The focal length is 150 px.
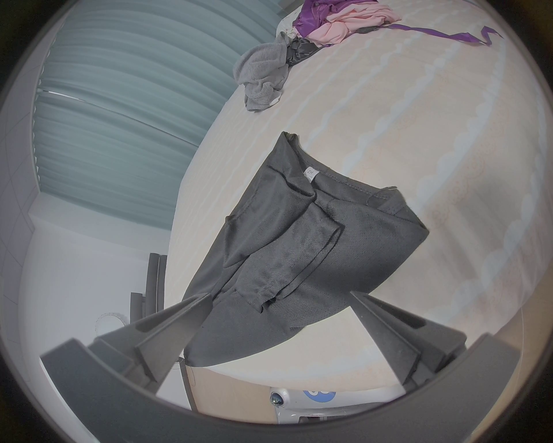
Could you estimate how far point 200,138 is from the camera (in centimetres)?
133.4

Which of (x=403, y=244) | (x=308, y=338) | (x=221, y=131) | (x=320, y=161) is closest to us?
(x=403, y=244)

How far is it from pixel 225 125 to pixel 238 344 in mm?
782

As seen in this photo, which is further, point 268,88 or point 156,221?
point 156,221

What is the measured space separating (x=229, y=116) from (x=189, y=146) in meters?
1.077

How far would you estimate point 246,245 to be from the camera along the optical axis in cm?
19.7

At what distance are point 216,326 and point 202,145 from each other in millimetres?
1206

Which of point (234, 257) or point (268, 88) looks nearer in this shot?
point (234, 257)

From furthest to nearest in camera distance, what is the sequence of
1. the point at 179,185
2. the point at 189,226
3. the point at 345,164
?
the point at 179,185, the point at 189,226, the point at 345,164

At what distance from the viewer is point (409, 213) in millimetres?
87

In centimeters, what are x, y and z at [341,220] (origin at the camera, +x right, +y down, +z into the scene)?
(5.6, -0.1, 12.3)

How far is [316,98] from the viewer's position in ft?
0.652

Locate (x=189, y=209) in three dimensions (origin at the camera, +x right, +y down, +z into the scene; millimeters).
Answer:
(-395, -55, 622)

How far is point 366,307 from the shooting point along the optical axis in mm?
66

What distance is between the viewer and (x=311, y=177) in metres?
0.166

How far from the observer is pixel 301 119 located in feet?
0.695

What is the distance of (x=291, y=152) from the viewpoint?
7.30 inches

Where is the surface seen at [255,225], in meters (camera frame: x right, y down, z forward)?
(-0.028, 0.004, 0.198)

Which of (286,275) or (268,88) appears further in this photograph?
(268,88)

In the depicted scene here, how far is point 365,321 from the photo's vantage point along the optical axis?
65 mm

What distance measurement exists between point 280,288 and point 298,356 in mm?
76

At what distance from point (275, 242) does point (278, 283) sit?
0.046 m

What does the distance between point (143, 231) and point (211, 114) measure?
6.666 feet
